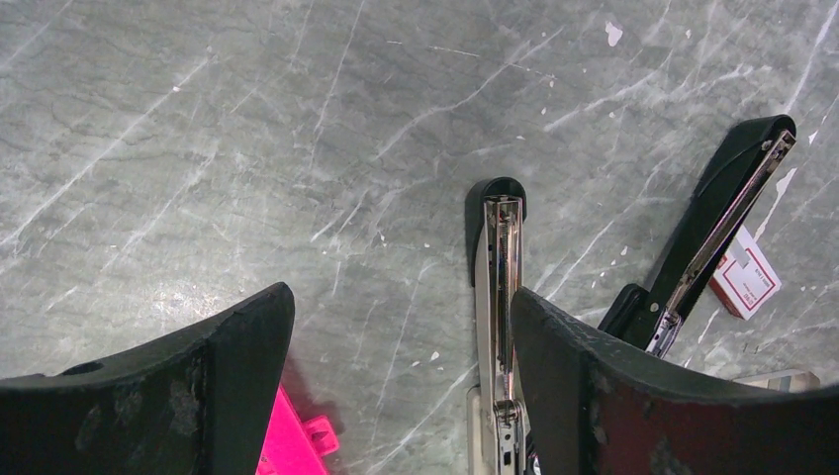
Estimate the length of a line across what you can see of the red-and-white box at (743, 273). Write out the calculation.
Physical size ≈ 4.3 cm
Edges: (718, 298), (763, 254)
Size in the image = √((763 − 718)² + (298 − 254)²) = 63 px
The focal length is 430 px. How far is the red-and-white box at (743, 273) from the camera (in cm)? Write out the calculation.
Distance = focal length × physical size / size in the image = 430 × 4.3 / 63 = 29.3 cm
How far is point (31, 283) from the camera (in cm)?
20.8
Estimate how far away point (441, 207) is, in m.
0.249
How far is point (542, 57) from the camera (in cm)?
24.4
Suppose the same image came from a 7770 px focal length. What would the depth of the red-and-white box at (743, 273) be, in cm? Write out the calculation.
Distance = focal length × physical size / size in the image = 7770 × 4.3 / 63 = 530.3 cm
